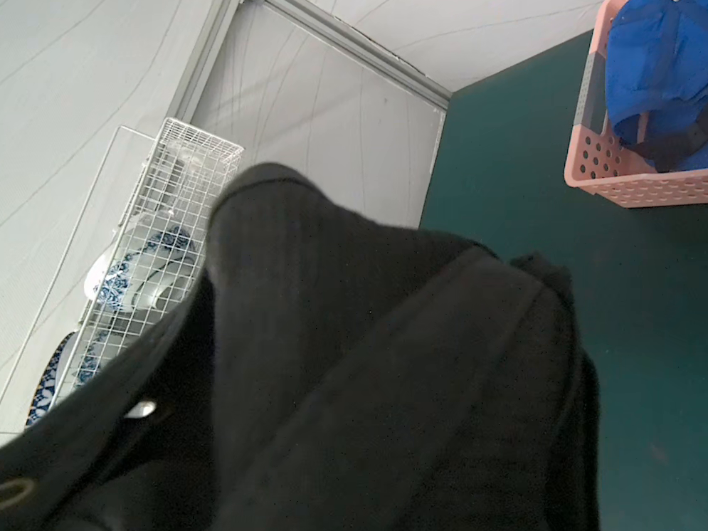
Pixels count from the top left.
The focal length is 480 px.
- point column 186, row 243 vs point column 628, row 469 closest: Point column 628, row 469
- point column 162, row 6 depth: 72.2 centimeters
- depth reading for point column 622, row 419: 40.0 centimeters
- relative depth point column 320, row 137 wrt point column 149, row 251: 20.6 centimeters
- range point column 149, row 251 to point column 455, row 100: 55.0 centimeters
- point column 628, row 469 to point column 320, row 137 dist: 62.9 centimeters
